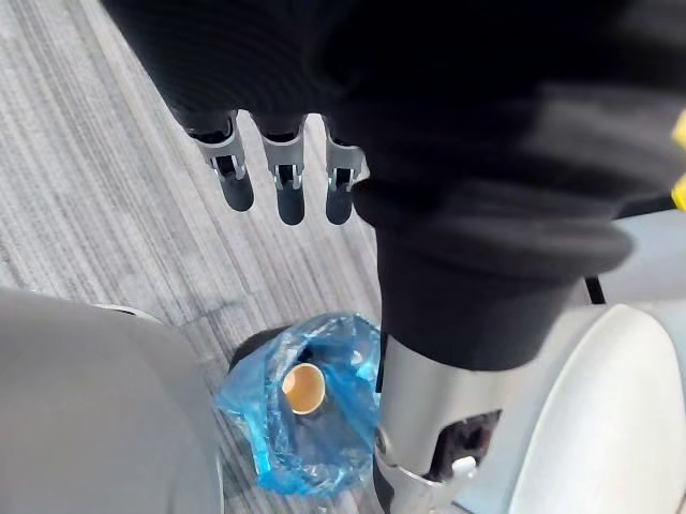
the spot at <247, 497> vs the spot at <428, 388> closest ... spot at <428, 388>
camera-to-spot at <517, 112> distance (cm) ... 5.3
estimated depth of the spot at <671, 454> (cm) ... 62.1
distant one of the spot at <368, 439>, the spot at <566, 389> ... spot at <566, 389>
